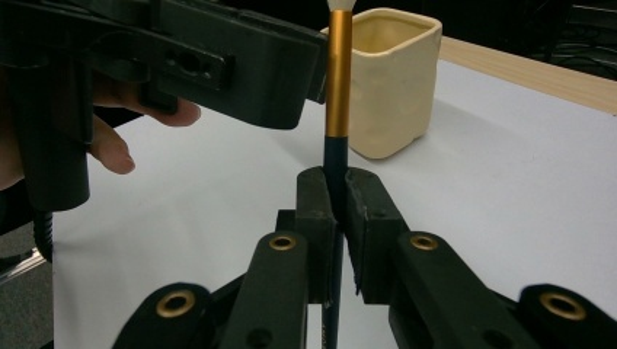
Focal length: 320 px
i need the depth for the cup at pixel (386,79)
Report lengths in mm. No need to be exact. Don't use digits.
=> Two hundred thirty-eight millimetres
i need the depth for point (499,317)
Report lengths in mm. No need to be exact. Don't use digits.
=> Forty-four millimetres
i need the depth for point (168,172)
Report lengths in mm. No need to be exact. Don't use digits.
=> Three hundred forty-four millimetres
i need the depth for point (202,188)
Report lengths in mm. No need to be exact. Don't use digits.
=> Three hundred seventeen millimetres
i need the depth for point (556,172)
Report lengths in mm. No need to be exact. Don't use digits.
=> Two hundred sixty millimetres
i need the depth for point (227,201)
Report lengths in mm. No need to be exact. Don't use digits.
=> Two hundred ninety-nine millimetres
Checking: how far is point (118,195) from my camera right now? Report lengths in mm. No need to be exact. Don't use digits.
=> Three hundred twenty-nine millimetres
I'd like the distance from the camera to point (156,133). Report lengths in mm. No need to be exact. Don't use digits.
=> Four hundred six millimetres
